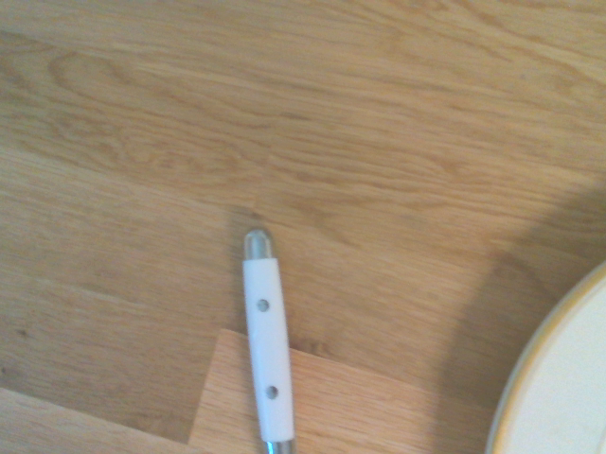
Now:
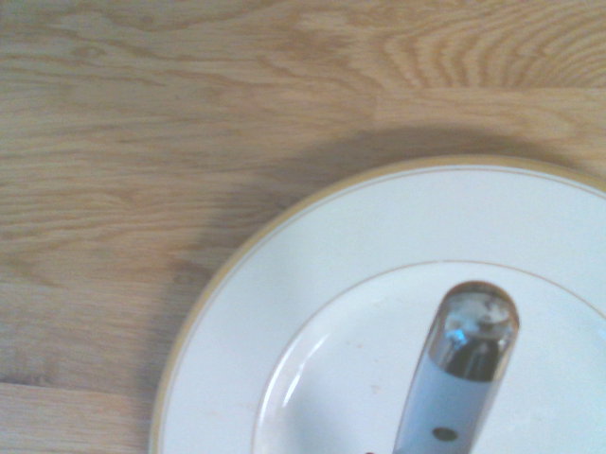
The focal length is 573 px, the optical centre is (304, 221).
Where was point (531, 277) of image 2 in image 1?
out of view
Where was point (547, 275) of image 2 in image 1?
out of view
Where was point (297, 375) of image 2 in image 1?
out of view
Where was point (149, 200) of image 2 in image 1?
[475, 175]
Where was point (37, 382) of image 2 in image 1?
[310, 353]
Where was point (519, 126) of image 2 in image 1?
out of view
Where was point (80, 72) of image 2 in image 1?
[419, 24]
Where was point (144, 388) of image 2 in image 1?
[442, 382]
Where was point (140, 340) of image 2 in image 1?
[444, 327]
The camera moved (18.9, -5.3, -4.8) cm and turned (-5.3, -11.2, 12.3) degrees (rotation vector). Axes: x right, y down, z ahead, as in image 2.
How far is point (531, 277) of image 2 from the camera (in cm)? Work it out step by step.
In image 1: out of view, so can't triangulate
Estimated depth ≈ 23.2 cm
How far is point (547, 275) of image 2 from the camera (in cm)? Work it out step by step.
In image 1: out of view, so can't triangulate
Estimated depth ≈ 23.0 cm
